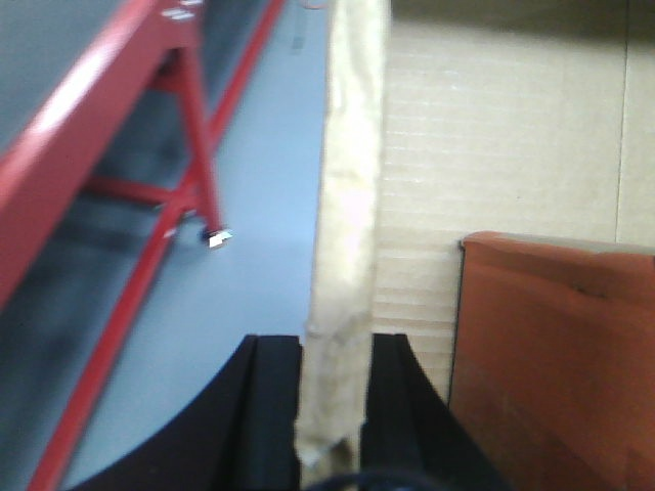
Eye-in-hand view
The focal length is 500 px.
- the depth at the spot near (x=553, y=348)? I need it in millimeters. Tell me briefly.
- Maybe 270 millimetres.
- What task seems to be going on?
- possibly moving a long pale object
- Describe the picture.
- A blurry, pale upright object stands in front of black gripper parts, with a red frame over a blue-grey surface on the left and a reddish-brown object against a ribbed beige surface on the right.
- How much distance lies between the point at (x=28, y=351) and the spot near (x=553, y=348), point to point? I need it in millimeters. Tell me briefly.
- approx 1039 millimetres
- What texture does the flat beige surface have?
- fine horizontal ribs
